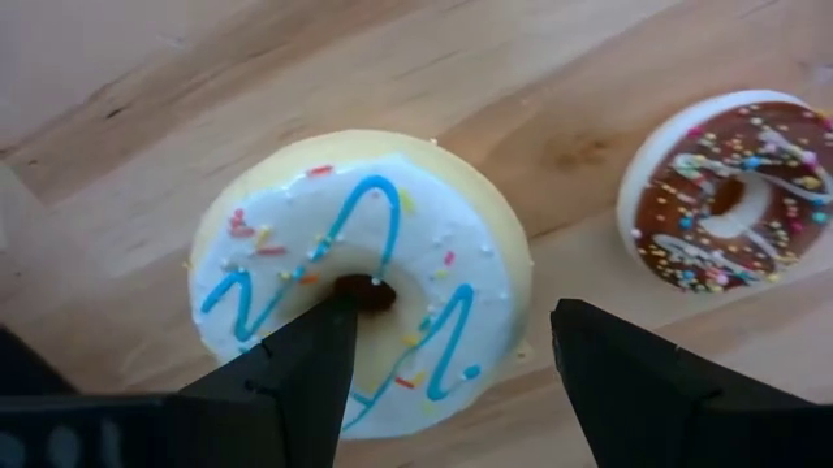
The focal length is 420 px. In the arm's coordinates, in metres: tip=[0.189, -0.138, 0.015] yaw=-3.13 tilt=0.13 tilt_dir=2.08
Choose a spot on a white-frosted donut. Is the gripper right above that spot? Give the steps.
White-frosted donut: pixel (358, 293)
Spot straight below the gripper: (459, 311)
Offset right in the picture ~ -0.025 m
Offset up in the picture ~ 0.008 m
Picture right, in the arm's axes = (cos(yaw), sin(yaw)) = (cos(-3.13), sin(-3.13)) = (-1.000, -0.012)
Picture up, in the arm's axes = (-sin(yaw), cos(yaw)) = (0.012, -1.000)
Move = offset right * picture right + offset up * picture up = -0.025 * (-1.000, -0.012) + 0.008 * (0.012, -1.000) = (0.025, -0.008) m
New position = tip + move = (0.189, -0.138) + (0.025, -0.008) = (0.214, -0.146) m
Distance to move = sqrt(0.025**2 + (-0.008)**2) = 0.026 m
Lined up (within 0.02 m)? 0.026 >= 0.02, so no
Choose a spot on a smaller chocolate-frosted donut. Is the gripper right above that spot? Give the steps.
Smaller chocolate-frosted donut: pixel (729, 195)
Spot straight below the gripper: (459, 311)
Offset right in the picture ~ 0.065 m
Offset up in the picture ~ 0.029 m
Picture right, in the arm's axes = (cos(yaw), sin(yaw)) = (cos(-3.13), sin(-3.13)) = (-1.000, -0.012)
Picture up, in the arm's axes = (-sin(yaw), cos(yaw)) = (0.012, -1.000)
Move = offset right * picture right + offset up * picture up = 0.065 * (-1.000, -0.012) + 0.029 * (0.012, -1.000) = (-0.065, -0.030) m
New position = tip + move = (0.189, -0.138) + (-0.065, -0.030) = (0.124, -0.168) m
Distance to move = sqrt((-0.065)**2 + (-0.030)**2) = 0.072 m
Lined up (within 0.02 m)? 0.072 >= 0.02, so no
